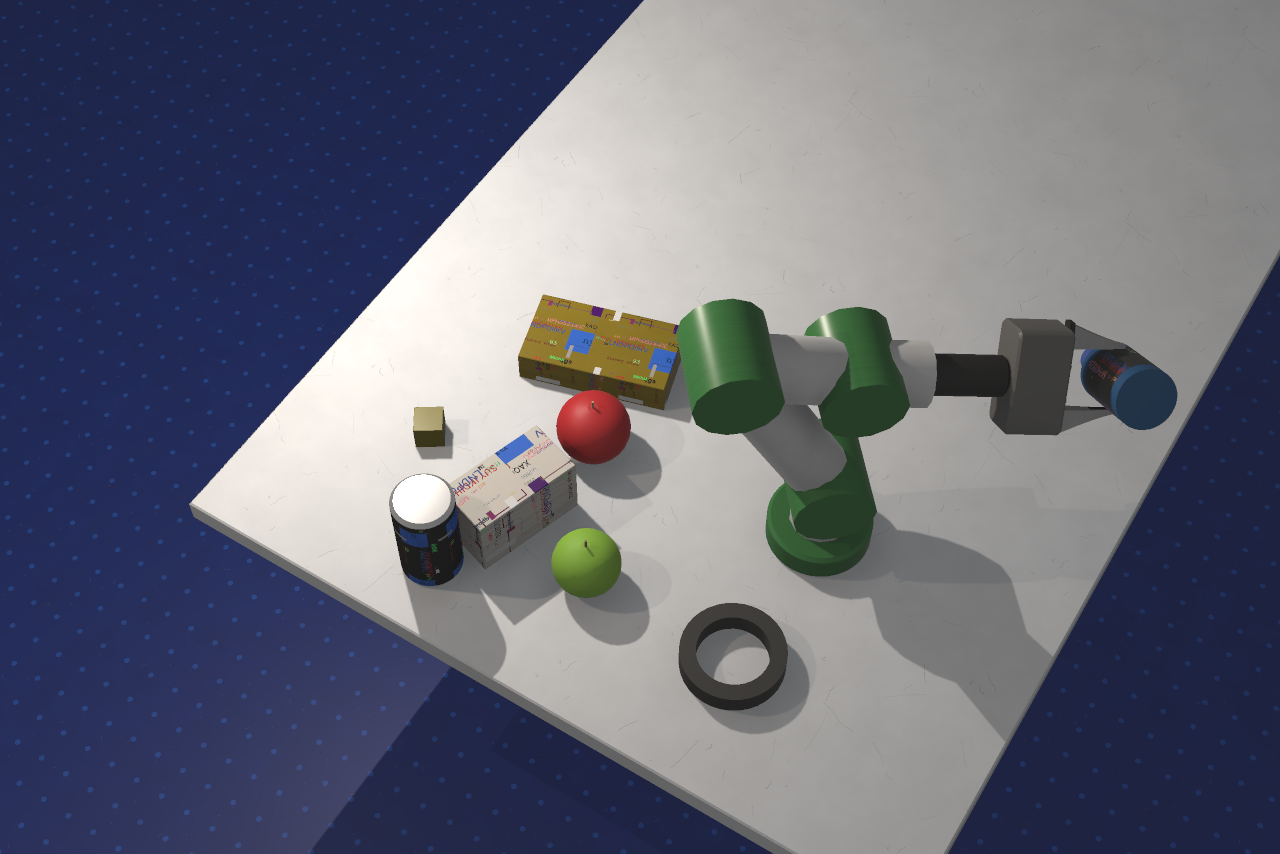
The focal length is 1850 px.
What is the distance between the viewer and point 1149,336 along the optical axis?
2.116 meters

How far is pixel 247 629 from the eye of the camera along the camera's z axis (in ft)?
8.694

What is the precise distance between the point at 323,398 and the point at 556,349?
267mm

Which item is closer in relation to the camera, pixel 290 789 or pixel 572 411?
pixel 572 411

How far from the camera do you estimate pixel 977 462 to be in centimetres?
201.7

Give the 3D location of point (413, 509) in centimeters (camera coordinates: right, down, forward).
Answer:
(-22.5, 8.2, 183.7)

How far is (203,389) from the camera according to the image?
2.891 meters

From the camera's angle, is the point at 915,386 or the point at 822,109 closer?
the point at 915,386

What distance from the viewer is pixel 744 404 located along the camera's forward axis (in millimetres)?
1667

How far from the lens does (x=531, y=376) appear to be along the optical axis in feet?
6.804

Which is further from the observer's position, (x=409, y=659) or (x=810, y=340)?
(x=409, y=659)

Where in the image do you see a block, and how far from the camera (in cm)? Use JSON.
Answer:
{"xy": [429, 426], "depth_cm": 200.4}

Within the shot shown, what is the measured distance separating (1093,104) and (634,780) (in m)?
1.077

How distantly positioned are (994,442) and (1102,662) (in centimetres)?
72.1

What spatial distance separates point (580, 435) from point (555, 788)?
28.92 inches

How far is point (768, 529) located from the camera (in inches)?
76.24

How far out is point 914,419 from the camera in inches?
80.68

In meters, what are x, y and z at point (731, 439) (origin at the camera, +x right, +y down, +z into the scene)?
(0.101, 0.014, 2.033)
